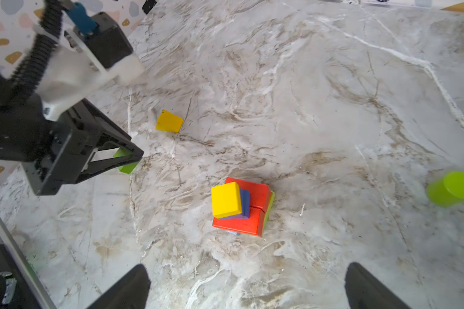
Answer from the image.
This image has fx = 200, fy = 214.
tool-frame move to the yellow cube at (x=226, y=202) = Left 2.0 cm, down 4.9 cm, forward 11.2 cm.
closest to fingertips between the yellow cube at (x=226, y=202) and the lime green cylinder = The yellow cube.
